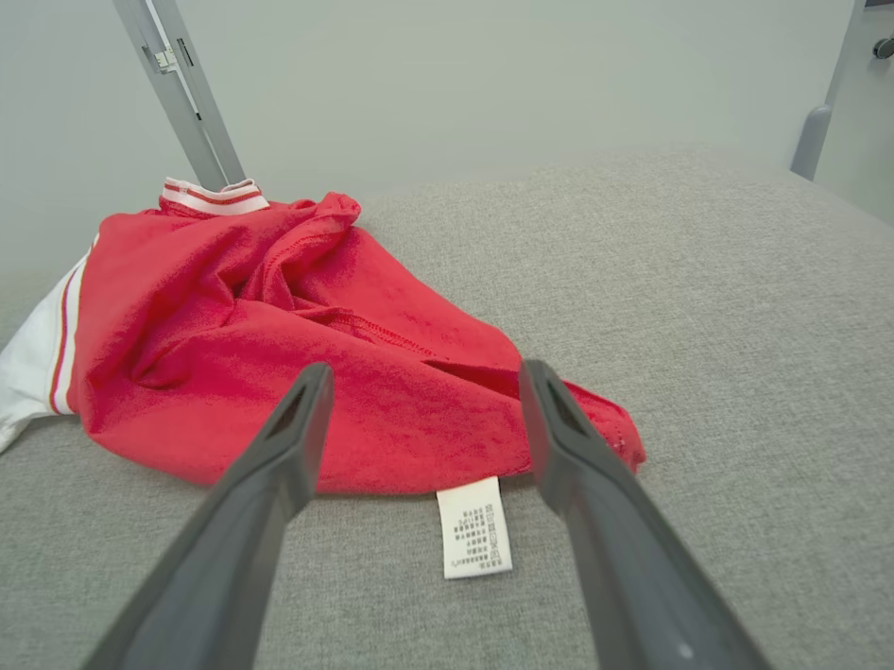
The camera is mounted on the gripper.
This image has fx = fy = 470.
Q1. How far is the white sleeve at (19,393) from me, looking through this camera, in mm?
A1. 251 millimetres

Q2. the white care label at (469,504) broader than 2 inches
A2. no

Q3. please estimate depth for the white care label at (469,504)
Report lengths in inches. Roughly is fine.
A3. 7 inches

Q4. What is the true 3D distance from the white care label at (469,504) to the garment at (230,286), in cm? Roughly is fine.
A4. 17 centimetres

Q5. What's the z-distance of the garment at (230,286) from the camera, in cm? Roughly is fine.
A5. 25 centimetres

